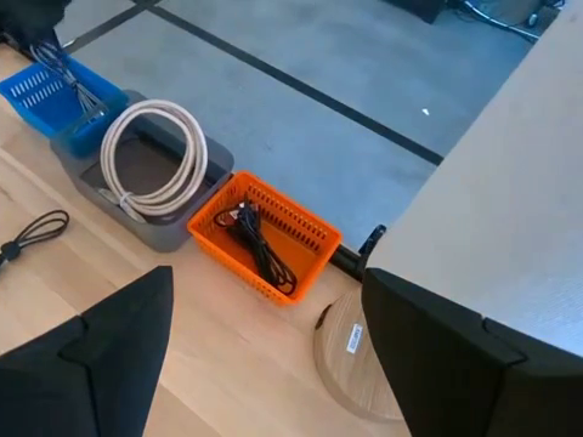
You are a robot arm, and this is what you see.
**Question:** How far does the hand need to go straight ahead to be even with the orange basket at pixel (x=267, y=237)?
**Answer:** 37.6 cm

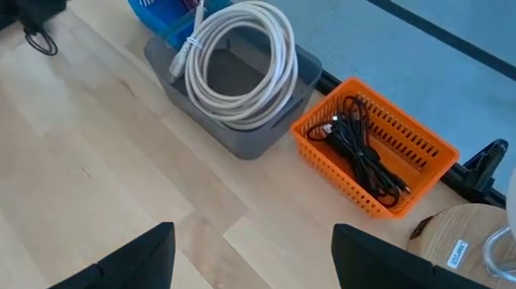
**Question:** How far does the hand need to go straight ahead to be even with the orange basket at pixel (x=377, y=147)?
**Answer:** 31.6 cm

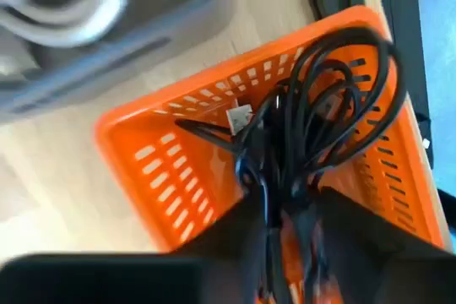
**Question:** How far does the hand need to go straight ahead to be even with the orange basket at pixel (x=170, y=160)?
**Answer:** 2.2 cm

